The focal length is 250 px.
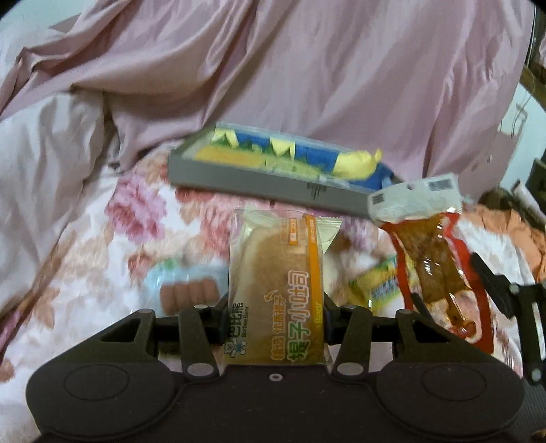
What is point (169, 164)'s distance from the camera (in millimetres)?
281

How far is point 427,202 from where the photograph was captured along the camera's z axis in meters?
0.16

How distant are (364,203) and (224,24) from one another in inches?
15.31

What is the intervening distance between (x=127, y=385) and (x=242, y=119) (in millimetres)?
571

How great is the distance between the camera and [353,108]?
519 millimetres

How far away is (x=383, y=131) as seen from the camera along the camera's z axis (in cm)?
57.6

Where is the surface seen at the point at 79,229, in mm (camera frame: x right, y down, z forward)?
(-284, -8, 289)

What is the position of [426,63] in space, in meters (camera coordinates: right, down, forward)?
(0.361, -0.414, 0.429)

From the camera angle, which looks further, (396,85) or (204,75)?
(396,85)

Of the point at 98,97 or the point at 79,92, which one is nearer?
the point at 79,92

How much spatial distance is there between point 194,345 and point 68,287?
0.945ft

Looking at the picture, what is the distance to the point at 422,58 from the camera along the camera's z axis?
419 millimetres

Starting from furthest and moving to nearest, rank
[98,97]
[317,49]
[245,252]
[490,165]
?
1. [490,165]
2. [317,49]
3. [98,97]
4. [245,252]

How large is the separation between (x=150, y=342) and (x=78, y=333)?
222 millimetres

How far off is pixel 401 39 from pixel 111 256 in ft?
2.21

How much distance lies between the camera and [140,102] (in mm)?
341

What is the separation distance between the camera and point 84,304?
22.8 cm

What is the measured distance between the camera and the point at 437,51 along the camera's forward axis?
1.324 feet

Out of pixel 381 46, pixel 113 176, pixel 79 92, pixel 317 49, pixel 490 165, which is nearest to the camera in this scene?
pixel 79 92

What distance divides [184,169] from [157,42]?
281mm

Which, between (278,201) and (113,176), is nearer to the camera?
(278,201)

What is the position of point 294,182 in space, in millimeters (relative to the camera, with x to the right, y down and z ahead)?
(22, -61, 292)

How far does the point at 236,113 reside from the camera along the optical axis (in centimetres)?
52.4
